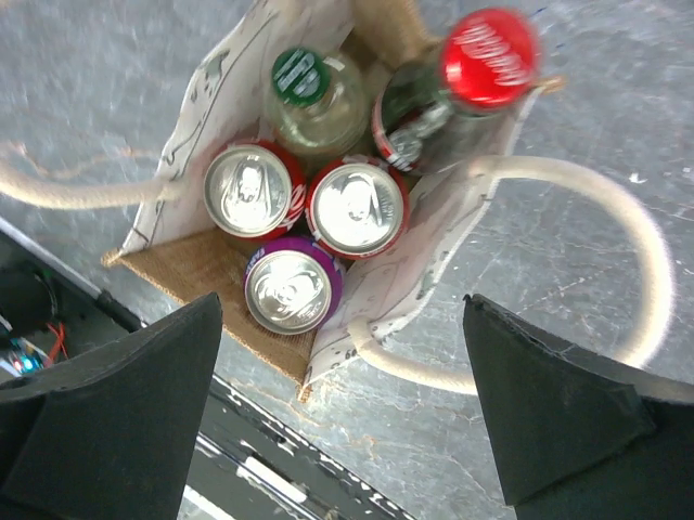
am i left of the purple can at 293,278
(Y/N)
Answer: N.
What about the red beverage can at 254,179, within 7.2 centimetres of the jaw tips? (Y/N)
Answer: N.
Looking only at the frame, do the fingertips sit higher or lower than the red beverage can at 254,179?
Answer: Lower.
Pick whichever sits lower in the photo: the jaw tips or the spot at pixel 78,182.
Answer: The jaw tips.
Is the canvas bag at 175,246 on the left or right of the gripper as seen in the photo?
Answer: Left.
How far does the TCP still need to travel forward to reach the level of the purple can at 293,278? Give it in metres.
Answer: 0.074 metres.
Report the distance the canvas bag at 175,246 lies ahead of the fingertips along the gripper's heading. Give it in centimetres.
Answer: 9.6 centimetres.
